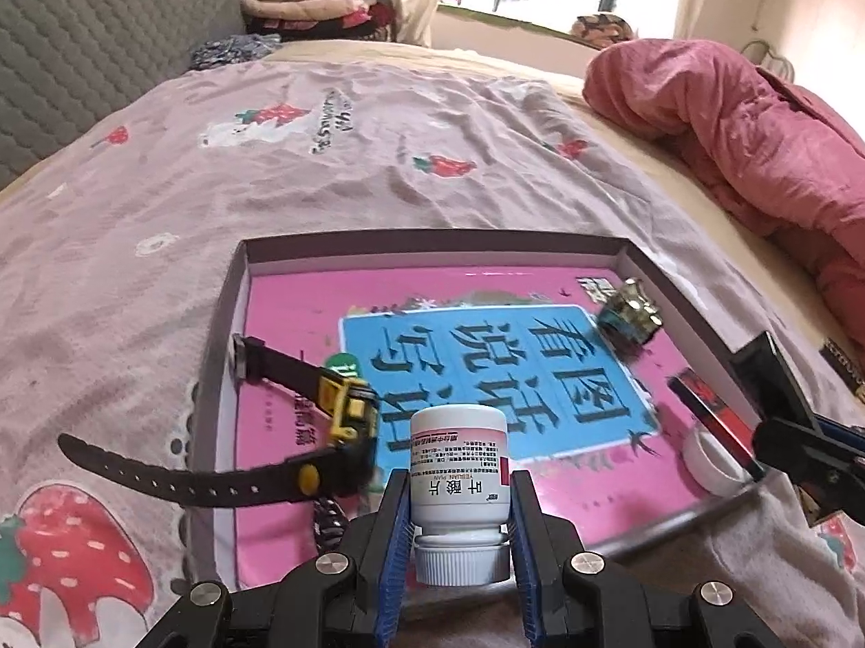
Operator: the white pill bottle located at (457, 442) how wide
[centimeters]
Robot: 2.5 cm.
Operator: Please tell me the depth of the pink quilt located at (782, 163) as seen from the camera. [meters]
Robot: 0.481 m.
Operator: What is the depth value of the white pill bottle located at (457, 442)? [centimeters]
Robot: 10.5 cm.
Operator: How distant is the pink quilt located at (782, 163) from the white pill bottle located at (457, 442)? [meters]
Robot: 0.733 m.
